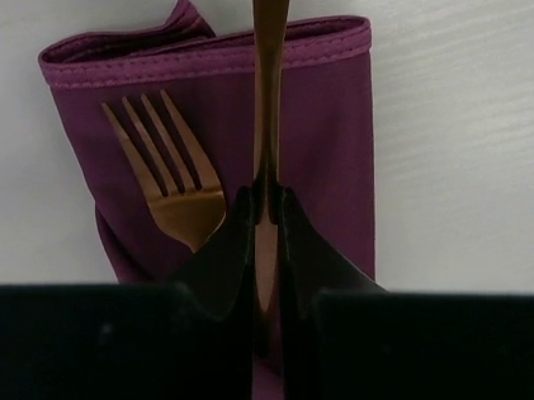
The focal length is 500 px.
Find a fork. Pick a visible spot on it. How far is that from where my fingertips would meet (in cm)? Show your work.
Where the fingertips would meet: at (266, 202), depth ≈ 14.9 cm
Fork: at (188, 208), depth ≈ 16.5 cm
Ahead = object depth − fingertip depth = 16.5 − 14.9 = 1.6 cm
Right of the fingertips ≈ -2.6 cm
Down from the fingertips ≈ 0.4 cm
Straight-line distance = √(ahead² + right² + down²) = √(1.6² + (-2.6)² + 0.4²) = 3.1 cm
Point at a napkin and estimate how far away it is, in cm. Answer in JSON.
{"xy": [204, 69], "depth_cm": 14.4}
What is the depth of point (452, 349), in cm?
3.2
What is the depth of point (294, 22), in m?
0.152
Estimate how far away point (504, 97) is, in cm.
16.5
